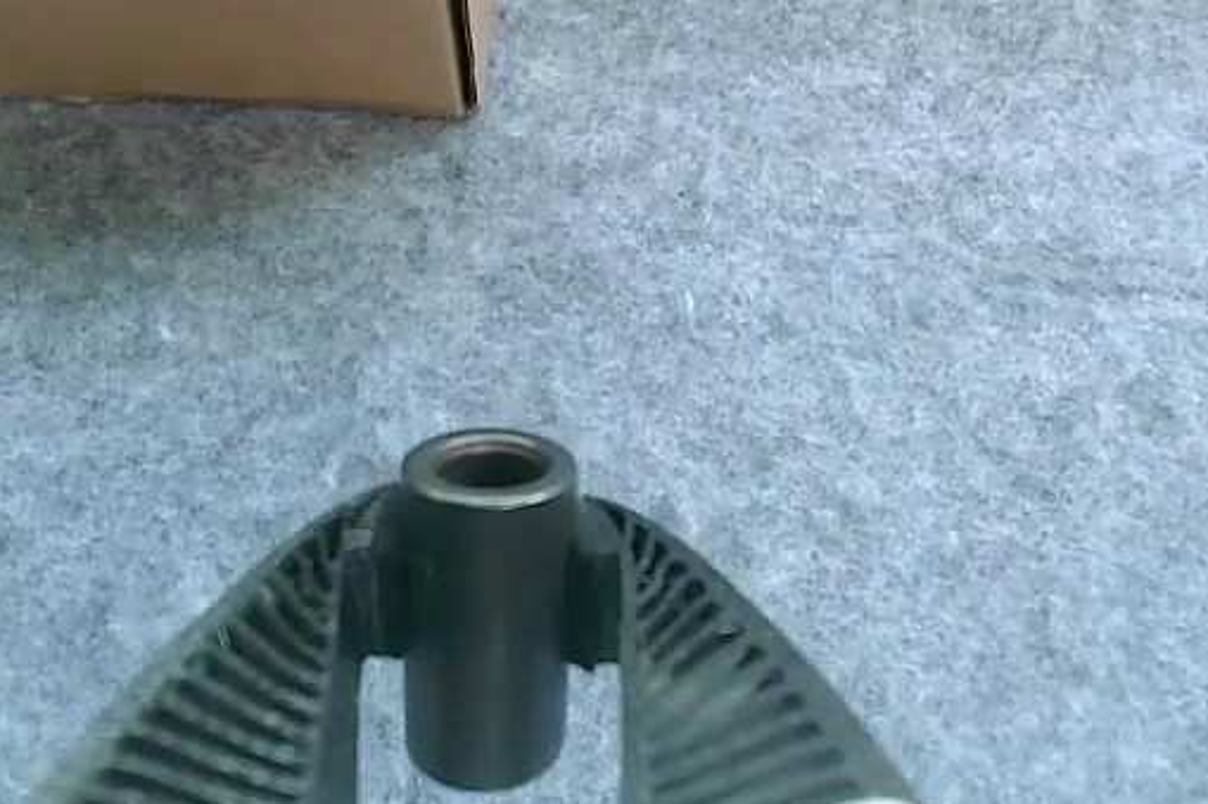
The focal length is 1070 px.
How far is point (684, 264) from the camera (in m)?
0.206
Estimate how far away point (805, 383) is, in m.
0.197
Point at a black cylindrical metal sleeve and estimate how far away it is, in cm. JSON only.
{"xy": [485, 501], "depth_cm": 10.7}
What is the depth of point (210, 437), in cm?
19.8
